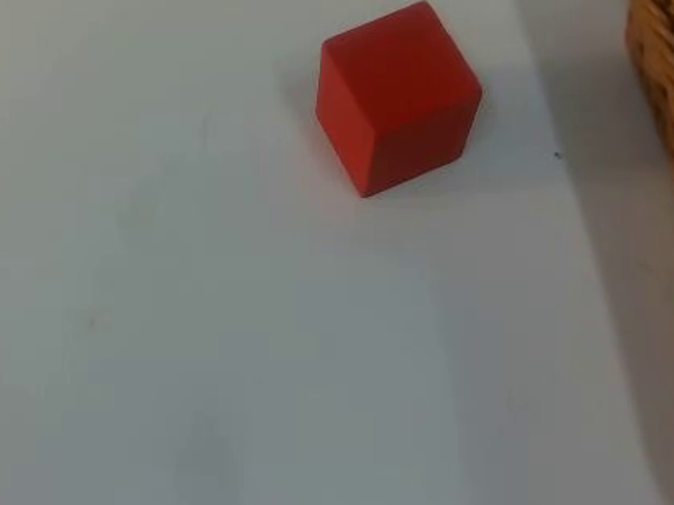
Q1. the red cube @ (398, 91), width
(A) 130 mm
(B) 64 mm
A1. (B) 64 mm

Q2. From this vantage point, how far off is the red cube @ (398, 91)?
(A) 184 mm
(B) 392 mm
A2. (B) 392 mm

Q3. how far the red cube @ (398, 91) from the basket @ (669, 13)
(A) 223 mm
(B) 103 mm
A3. (B) 103 mm

